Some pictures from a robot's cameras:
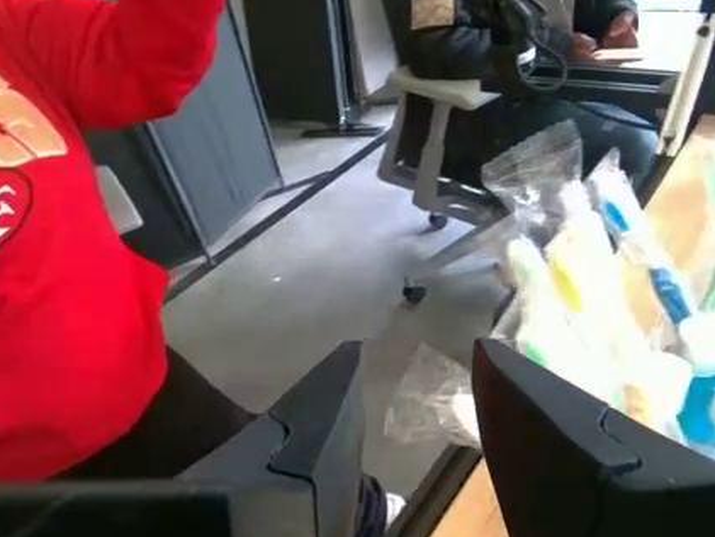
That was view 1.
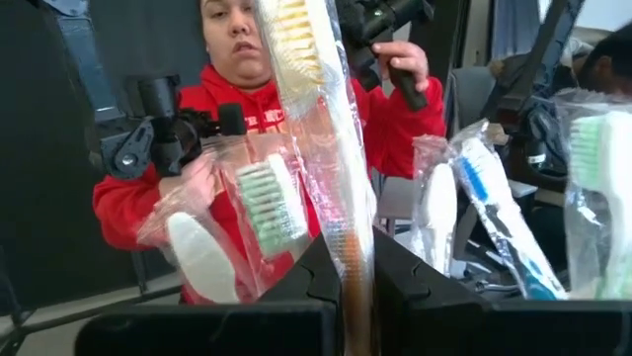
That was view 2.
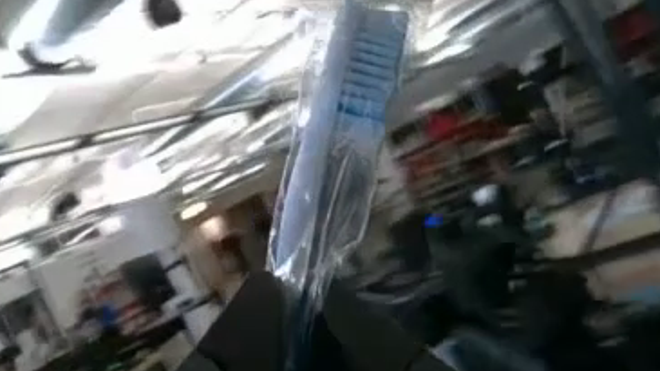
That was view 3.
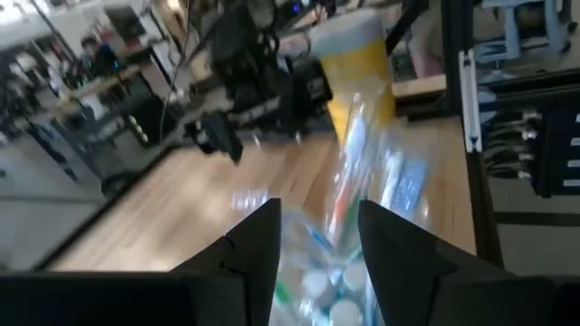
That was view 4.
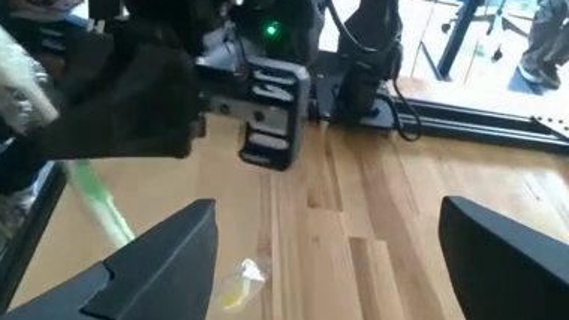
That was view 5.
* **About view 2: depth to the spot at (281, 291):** 0.06 m.
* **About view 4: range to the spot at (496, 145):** 0.54 m.
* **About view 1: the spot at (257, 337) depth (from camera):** 1.69 m.
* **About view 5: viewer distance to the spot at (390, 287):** 0.51 m.
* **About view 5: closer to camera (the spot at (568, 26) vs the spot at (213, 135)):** The spot at (213, 135).
